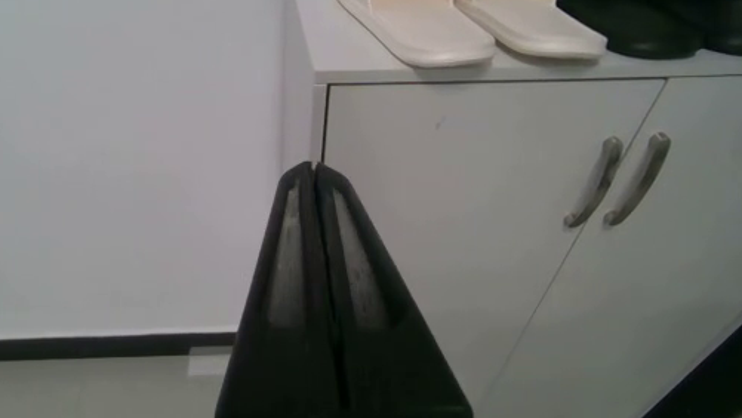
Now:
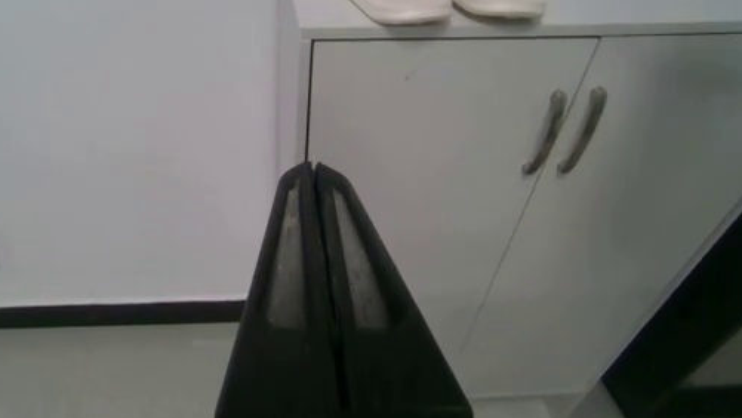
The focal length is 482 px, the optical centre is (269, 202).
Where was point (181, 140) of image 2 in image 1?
[176, 169]
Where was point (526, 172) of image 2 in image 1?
[569, 225]
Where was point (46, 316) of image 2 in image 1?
[34, 349]
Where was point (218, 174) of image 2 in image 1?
[217, 204]
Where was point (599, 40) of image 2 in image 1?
[665, 82]
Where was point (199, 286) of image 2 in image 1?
[196, 318]
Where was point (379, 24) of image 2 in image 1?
[408, 65]
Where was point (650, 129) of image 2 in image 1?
[714, 177]
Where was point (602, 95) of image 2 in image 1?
[664, 142]
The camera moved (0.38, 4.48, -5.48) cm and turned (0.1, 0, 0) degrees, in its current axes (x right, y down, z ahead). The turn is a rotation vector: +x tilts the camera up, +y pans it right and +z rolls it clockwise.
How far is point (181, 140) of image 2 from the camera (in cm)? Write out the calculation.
Match in image 1: (176, 169)
Lens distortion: small
Without the rotation = (176, 169) rotated by (-0.1, 0, 0) degrees = (176, 170)
Parallax in y = 170 - 140 = 30 px
Pixels from centre = 170 - 202 = -32 px
Depth = (focal length * move down - pixels from centre * move ahead) / parallax = (482 * 4.48 - (-32) * (-5.48)) / 30 = (2159.36 - 175.36) / 30 = 1984 / 30 = 66.1 cm
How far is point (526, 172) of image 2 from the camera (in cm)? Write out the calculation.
Match in image 1: (569, 225)
Lens distortion: small
Without the rotation = (569, 225) rotated by (-0.1, 0, 0) degrees = (569, 226)
Parallax in y = 226 - 172 = 54 px
Pixels from centre = 226 - 202 = 24 px
Depth = (focal length * move down - pixels from centre * move ahead) / parallax = (482 * 4.48 - 24 * (-5.48)) / 54 = (2159.36 - (-131.52)) / 54 = 2290.88 / 54 = 42.4 cm
